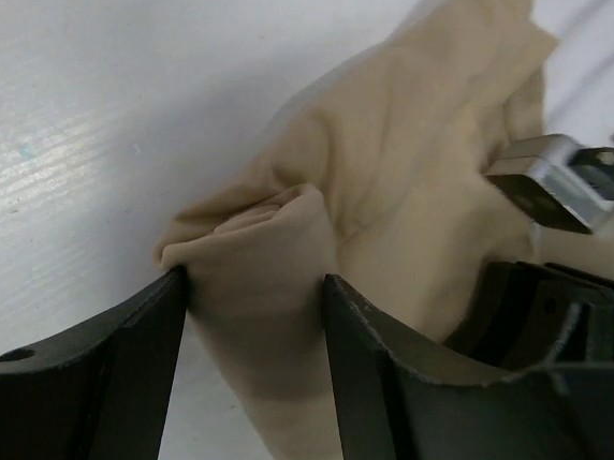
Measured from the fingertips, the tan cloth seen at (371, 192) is 74 millimeters away.
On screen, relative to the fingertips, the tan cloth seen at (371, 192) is higher.
